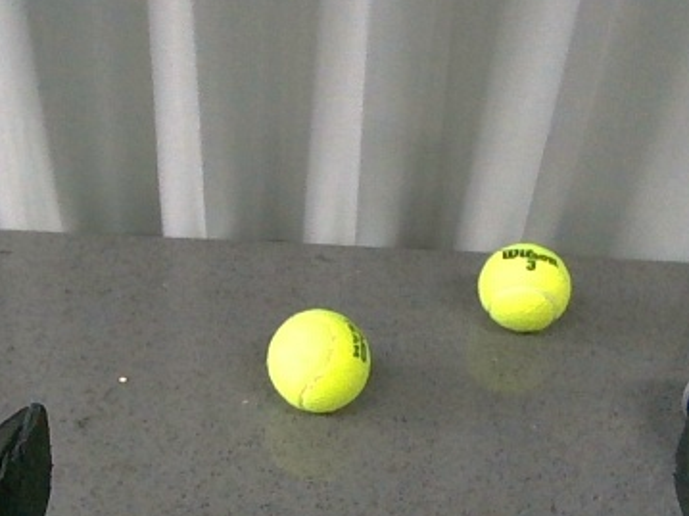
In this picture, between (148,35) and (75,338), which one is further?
(148,35)

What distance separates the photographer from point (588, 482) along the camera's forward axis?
1.574 ft

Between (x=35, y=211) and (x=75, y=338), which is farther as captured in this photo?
(x=35, y=211)

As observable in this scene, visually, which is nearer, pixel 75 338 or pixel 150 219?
pixel 75 338

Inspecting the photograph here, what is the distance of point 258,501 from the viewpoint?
0.435 m

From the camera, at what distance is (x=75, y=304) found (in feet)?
1.938

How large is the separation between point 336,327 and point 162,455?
135 mm

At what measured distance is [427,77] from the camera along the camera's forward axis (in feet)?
2.144

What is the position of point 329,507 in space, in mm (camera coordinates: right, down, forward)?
(-9, 144, 439)

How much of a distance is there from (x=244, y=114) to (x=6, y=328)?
26.4 centimetres

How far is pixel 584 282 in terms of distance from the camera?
699 millimetres

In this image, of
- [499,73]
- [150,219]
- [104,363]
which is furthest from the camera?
[150,219]

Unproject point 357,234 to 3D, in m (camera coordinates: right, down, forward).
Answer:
(0.011, -0.021, 0.711)

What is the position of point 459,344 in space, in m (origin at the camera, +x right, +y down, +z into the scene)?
(0.088, 0.067, 0.597)

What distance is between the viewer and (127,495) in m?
0.428

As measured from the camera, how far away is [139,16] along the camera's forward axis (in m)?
0.613

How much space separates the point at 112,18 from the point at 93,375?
0.976 feet

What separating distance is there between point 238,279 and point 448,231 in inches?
8.45

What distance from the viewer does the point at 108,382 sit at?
1.678 feet

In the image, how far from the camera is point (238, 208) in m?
0.703

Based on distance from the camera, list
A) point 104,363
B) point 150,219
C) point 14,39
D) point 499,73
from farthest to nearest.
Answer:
point 150,219 > point 499,73 > point 14,39 > point 104,363

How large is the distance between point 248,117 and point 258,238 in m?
0.123

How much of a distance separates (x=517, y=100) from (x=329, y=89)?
0.158 m
